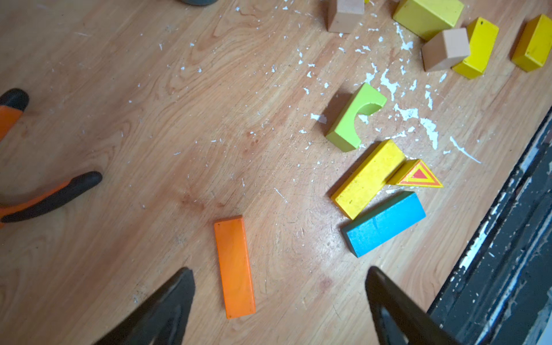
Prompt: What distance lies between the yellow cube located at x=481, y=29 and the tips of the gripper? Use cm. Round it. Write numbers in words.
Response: thirty-four centimetres

